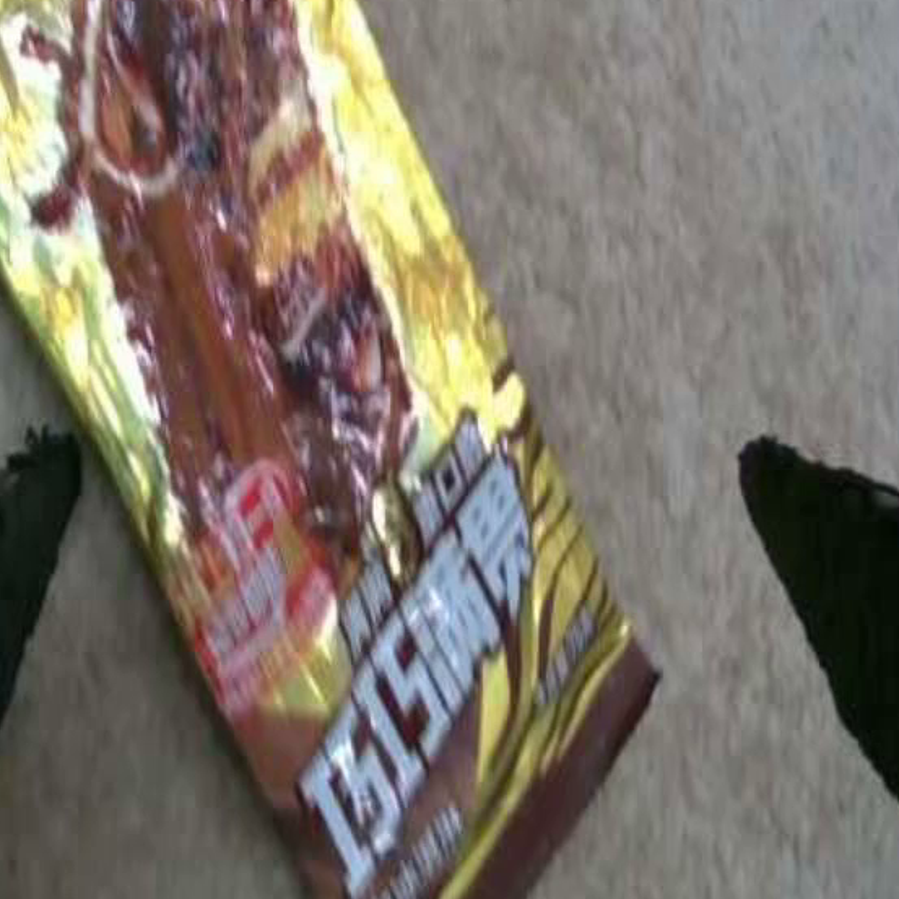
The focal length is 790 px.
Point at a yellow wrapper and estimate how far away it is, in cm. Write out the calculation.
Pixel: (285, 408)
Edges: (101, 452), (482, 288)
Apparent size = √((482 - 101)² + (452 - 288)²) = 415 px
Actual size ≈ 6.9 cm
Distance = focal length × actual size / apparent size = 790 × 6.9 / 415 = 13.1 cm
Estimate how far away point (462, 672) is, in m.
0.130
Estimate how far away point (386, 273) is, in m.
0.132
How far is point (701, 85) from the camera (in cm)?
20.0
